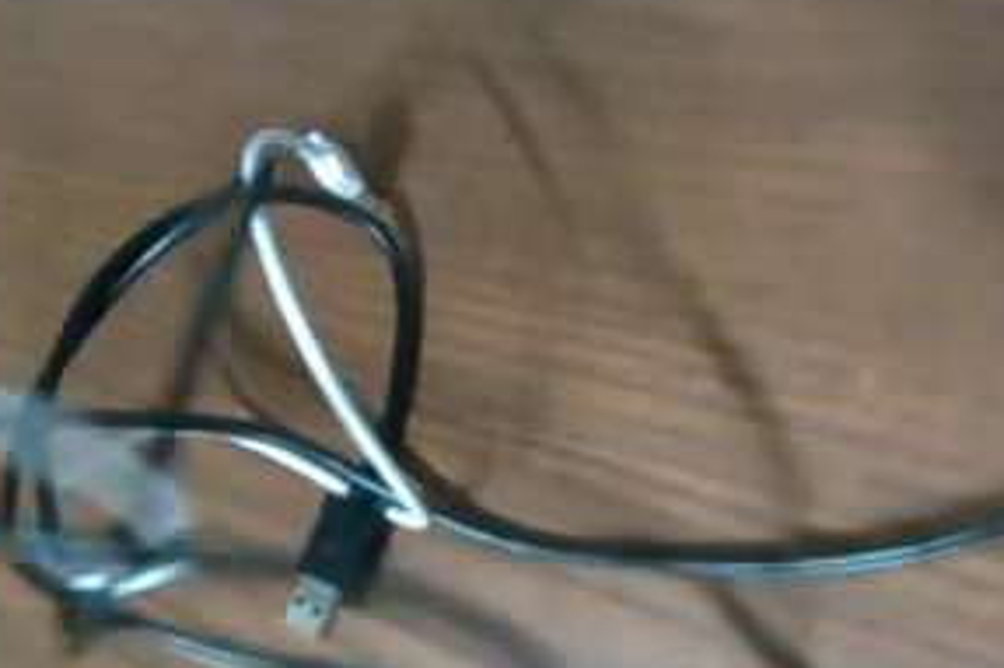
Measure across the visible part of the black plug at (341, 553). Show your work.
Real span ≈ 3.9 cm
Edges: (306, 634), (369, 493)
Span in pixels = √((369 - 306)² + (634 - 493)²) = 154 px
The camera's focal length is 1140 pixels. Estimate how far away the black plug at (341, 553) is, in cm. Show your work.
Depth = focal length × real span / span in pixels = 1140 × 3.9 / 154 = 28.9 cm
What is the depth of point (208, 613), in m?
0.30
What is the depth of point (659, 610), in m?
0.24
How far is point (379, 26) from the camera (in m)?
0.30
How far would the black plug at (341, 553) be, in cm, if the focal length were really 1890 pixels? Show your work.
Depth = focal length × real span / span in pixels = 1890 × 3.9 / 154 = 47.9 cm
